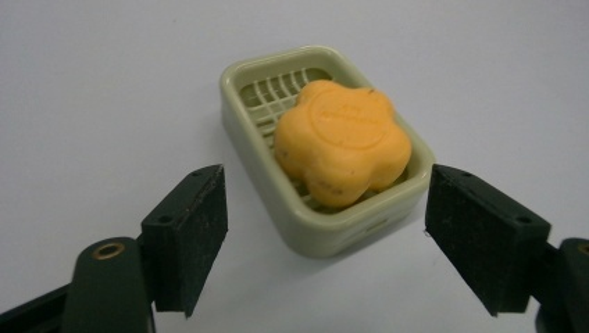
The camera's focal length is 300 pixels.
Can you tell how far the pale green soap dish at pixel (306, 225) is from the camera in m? 0.131 meters
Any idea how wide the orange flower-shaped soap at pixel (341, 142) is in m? 0.065 meters
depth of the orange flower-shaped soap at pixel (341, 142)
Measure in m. 0.139 meters
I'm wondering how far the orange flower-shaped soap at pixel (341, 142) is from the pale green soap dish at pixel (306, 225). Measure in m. 0.041 meters
